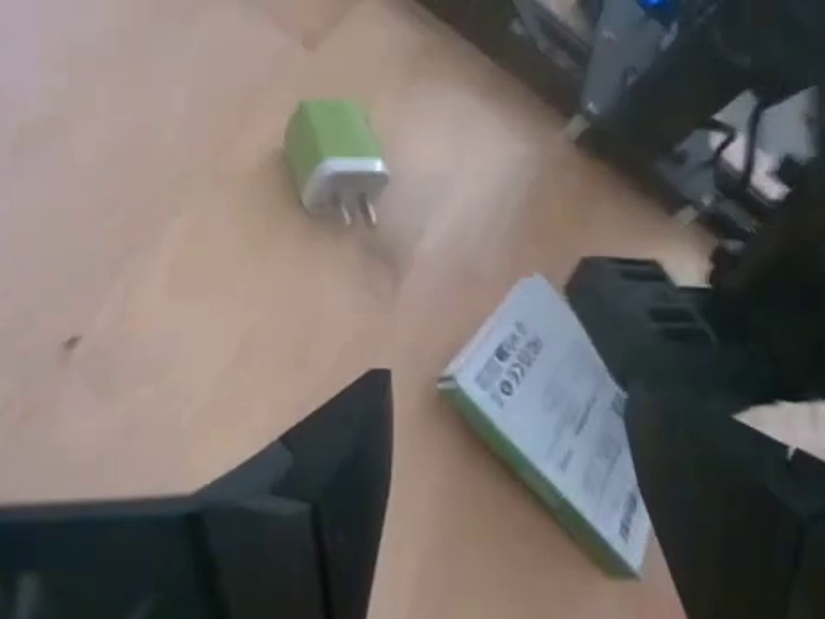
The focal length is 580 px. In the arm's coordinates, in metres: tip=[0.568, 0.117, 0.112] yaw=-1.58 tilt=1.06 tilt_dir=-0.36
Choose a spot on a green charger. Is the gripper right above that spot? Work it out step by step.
Green charger: pixel (333, 159)
Spot straight below the gripper: (311, 548)
Offset right in the image: about -0.026 m, ignoring height (the point only appears right of the landing spot because of the viewpoint)
Offset up in the image: about 0.136 m
Image right, in the arm's axes = (cos(yaw), sin(yaw)) = (cos(-1.58), sin(-1.58)) = (-0.009, -1.000)
Image up, in the arm's axes = (-sin(yaw), cos(yaw)) = (1.000, -0.009)
Move = offset right * image right + offset up * image up = -0.026 * (-0.009, -1.000) + 0.136 * (1.000, -0.009) = (0.136, 0.025) m
Target = tip + move = (0.568, 0.117) + (0.136, 0.025) = (0.704, 0.142) m
Distance to move = sqrt(0.136^2 + 0.025^2) = 0.138 m
Lined up (within 0.02 m)? 0.138 >= 0.02, so no
